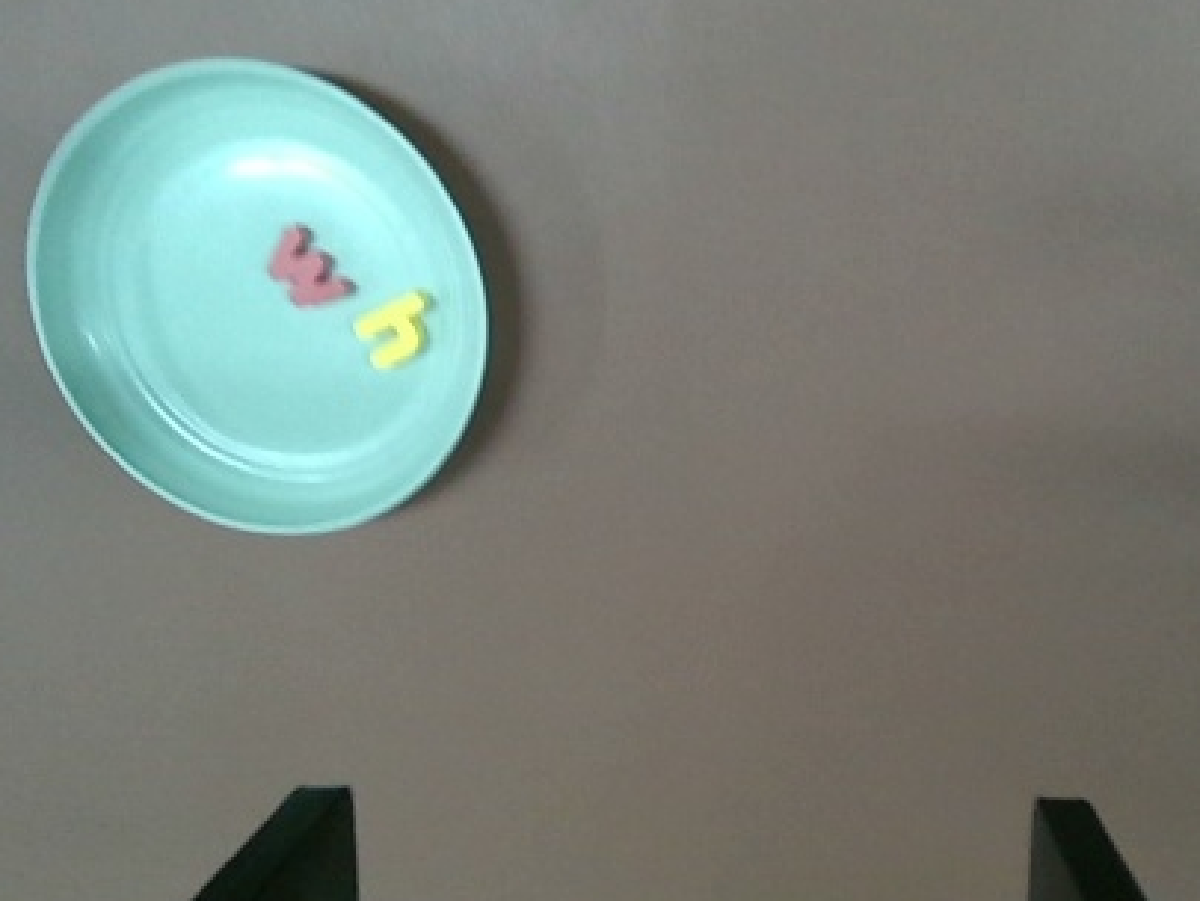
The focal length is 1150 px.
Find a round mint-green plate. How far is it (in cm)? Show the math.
Pixel: (235, 398)
Edges: (80, 120), (432, 472)
Size in pixels = √((432 − 80)² + (472 − 120)²) = 498 px
Real size ≈ 20.0 cm
Depth = focal length × real size / size in pixels = 1150 × 20.0 / 498 = 46.2 cm
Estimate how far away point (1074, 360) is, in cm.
48.0
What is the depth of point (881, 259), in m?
0.47
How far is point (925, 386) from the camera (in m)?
0.49
